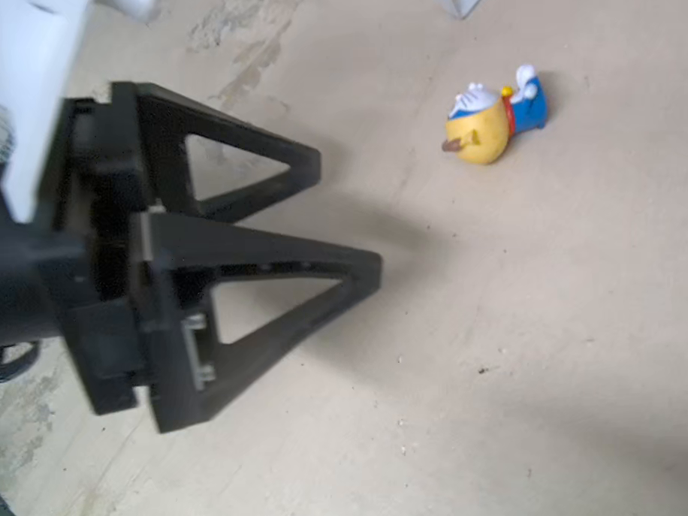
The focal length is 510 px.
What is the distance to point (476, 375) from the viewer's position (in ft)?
0.642

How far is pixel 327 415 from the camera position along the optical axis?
22.8 centimetres

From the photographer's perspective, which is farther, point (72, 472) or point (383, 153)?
point (72, 472)

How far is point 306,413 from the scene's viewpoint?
234mm

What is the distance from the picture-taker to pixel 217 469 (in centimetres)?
25.2

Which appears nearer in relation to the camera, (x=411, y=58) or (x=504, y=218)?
(x=504, y=218)

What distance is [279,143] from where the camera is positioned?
238 mm

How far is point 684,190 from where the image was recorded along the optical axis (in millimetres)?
180

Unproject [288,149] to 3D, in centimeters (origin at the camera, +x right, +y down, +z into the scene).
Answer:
(-2.3, -4.4, 24.1)

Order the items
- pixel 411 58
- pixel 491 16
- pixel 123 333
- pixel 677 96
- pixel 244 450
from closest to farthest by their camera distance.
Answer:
pixel 123 333, pixel 677 96, pixel 244 450, pixel 491 16, pixel 411 58

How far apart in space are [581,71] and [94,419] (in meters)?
0.326

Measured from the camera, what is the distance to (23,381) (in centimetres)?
38.7

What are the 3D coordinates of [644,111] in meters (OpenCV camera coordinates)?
(0.121, -0.054, 0.201)

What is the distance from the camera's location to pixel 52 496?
31.8 cm

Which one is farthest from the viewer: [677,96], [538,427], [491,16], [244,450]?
[491,16]

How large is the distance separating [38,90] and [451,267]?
6.05 inches

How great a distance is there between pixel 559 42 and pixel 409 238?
0.108 m

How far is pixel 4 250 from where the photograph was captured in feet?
0.531

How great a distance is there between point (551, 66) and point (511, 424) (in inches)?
6.02

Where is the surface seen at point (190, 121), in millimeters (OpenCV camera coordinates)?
(-61, -51, 223)

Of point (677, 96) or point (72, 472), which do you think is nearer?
point (677, 96)

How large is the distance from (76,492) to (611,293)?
31.1 centimetres

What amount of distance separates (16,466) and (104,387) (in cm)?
25.8
